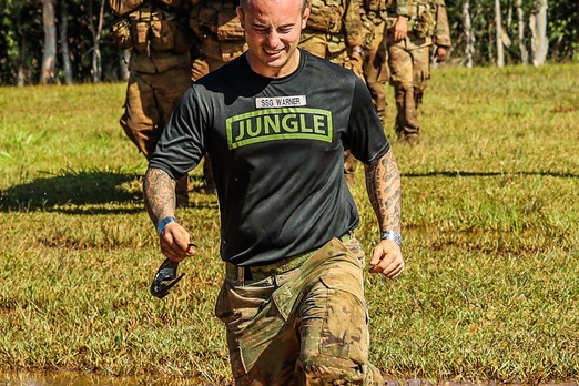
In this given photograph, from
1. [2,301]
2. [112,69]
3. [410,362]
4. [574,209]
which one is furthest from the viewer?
[112,69]

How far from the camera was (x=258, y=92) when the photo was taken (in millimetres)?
4907

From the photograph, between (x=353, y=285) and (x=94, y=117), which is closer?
(x=353, y=285)

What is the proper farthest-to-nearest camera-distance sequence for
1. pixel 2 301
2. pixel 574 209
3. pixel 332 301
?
pixel 574 209 > pixel 2 301 > pixel 332 301

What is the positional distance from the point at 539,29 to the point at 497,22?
1.46 metres

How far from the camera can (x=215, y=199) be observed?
1348cm

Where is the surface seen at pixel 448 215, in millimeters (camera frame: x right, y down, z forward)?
(1308, 187, 11606)

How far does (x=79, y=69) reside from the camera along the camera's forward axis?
2101 inches

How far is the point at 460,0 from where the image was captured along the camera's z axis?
47717 millimetres

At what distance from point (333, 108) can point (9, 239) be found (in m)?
7.08

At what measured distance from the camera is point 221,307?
198 inches

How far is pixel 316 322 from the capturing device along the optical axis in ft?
15.3

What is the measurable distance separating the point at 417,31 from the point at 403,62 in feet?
1.72

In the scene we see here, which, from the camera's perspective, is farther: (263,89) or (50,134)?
(50,134)

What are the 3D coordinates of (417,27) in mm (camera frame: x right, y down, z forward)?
(1545, -1999, 17088)

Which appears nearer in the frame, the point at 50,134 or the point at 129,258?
the point at 129,258

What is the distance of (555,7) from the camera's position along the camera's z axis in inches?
1993

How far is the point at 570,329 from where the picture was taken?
7811mm

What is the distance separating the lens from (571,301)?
8463 millimetres

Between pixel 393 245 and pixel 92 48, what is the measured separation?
157 ft

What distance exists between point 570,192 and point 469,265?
3.47 m

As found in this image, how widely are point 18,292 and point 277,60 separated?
499cm

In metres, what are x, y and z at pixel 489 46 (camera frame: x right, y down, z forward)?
(7.08, -5.20, 50.13)
